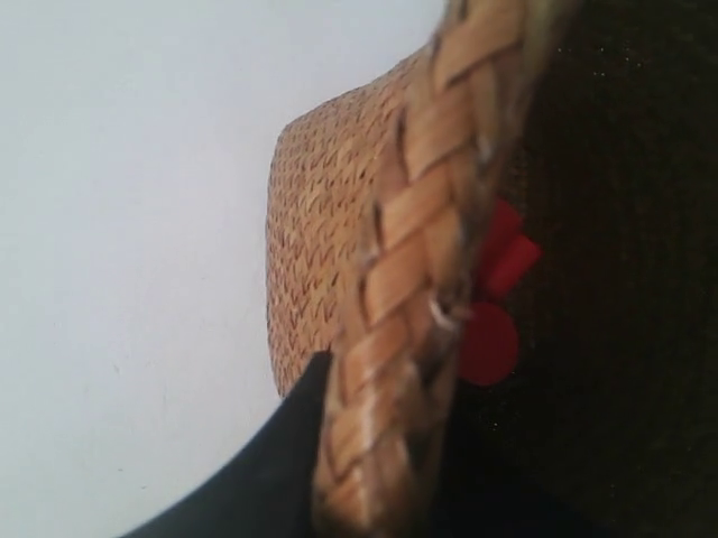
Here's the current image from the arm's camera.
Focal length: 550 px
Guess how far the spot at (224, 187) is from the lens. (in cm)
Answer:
38.2 centimeters.
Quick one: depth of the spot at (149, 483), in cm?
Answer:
31.8 centimeters.
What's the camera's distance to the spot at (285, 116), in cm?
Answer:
41.1 centimeters.
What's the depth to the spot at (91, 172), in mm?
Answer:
357 millimeters.
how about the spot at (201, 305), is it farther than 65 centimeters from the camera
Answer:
Nope.
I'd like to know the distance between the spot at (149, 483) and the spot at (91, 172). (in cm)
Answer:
19.4 centimeters.
